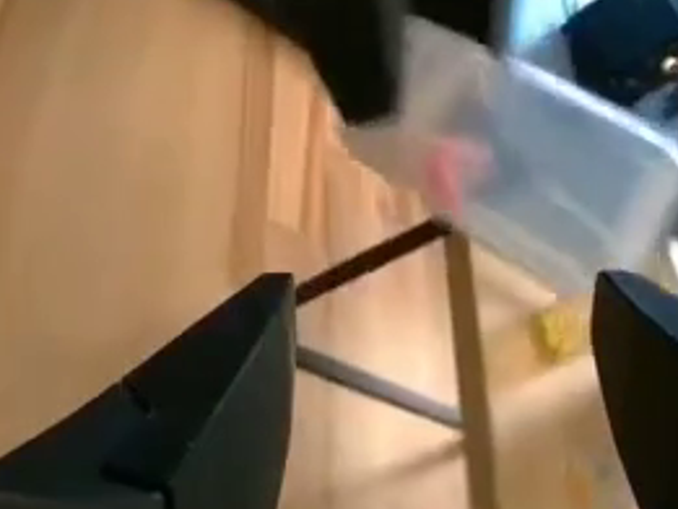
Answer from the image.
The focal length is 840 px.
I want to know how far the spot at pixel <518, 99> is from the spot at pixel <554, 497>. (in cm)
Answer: 18.1 centimeters
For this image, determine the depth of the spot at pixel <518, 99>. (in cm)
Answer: 14.6 centimeters
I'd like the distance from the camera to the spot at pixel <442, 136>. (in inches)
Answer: 5.9 inches
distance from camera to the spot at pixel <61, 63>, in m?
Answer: 0.407 meters
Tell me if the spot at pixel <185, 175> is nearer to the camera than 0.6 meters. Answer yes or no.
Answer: yes
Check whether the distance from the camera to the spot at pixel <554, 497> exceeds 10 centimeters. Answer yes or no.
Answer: yes
